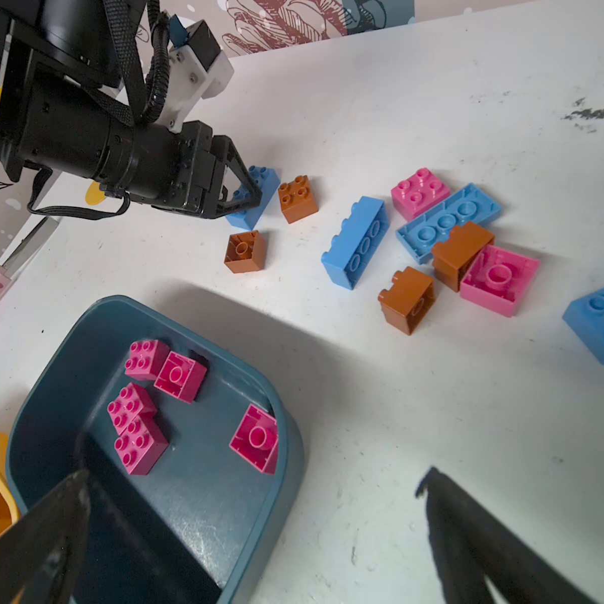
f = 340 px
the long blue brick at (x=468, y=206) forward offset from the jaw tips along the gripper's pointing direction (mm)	193
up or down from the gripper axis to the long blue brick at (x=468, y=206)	up
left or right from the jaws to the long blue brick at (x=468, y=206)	right
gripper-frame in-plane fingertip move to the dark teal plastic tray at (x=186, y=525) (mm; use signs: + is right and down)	(-51, 170)
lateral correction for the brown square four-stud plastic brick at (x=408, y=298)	right
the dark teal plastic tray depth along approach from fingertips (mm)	93
